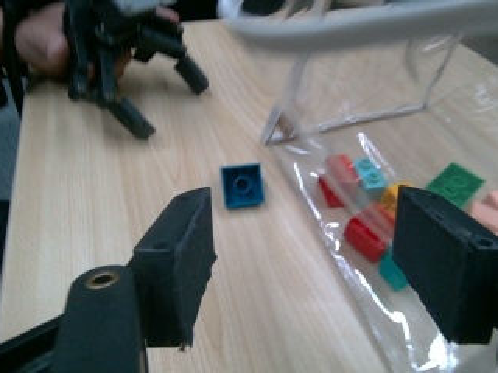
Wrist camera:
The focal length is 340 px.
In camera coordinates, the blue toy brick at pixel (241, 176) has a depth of 10.5 in.
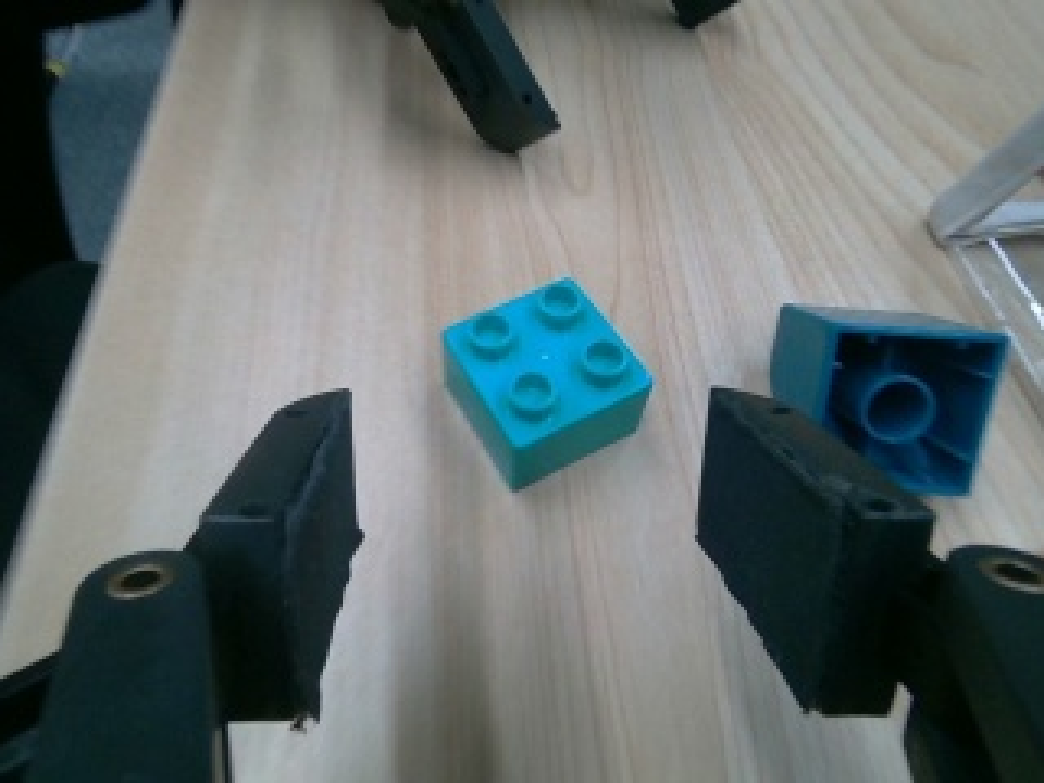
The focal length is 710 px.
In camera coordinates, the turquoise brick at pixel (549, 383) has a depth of 5.3 in.
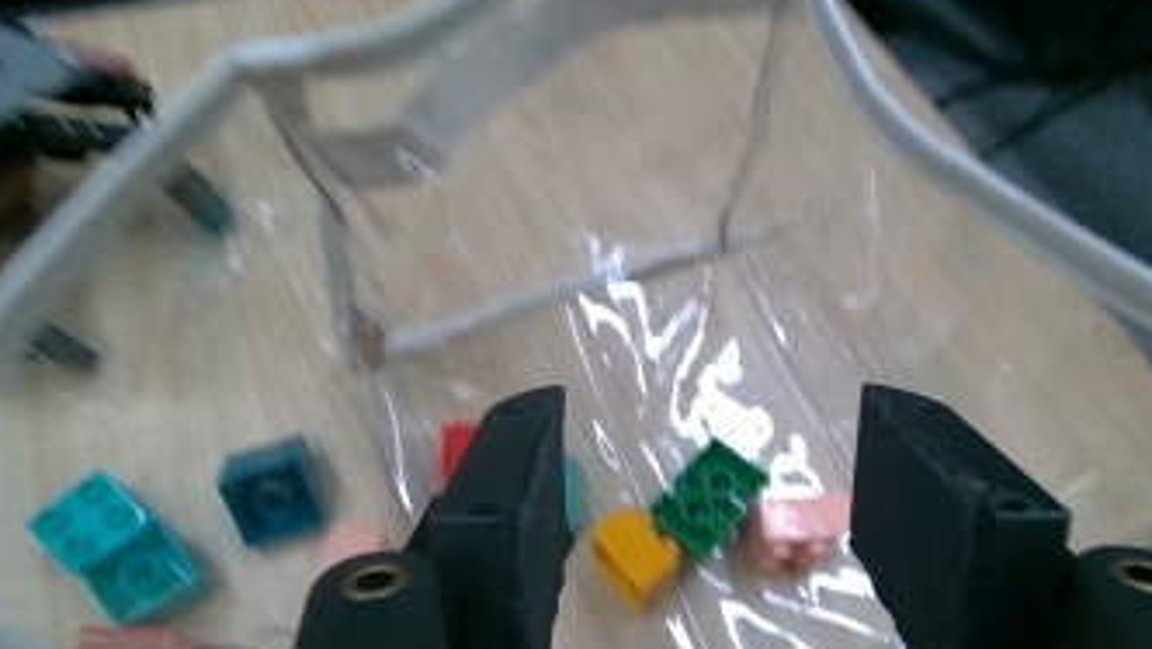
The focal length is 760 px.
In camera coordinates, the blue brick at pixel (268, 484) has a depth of 11.7 in.
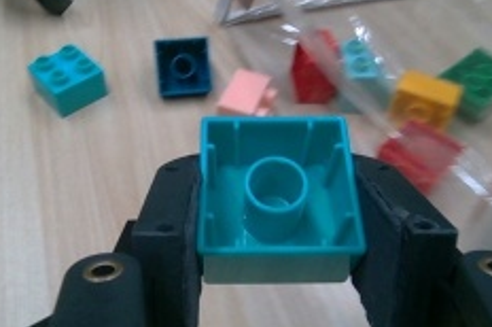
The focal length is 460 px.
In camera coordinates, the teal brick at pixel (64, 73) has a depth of 10.1 in.
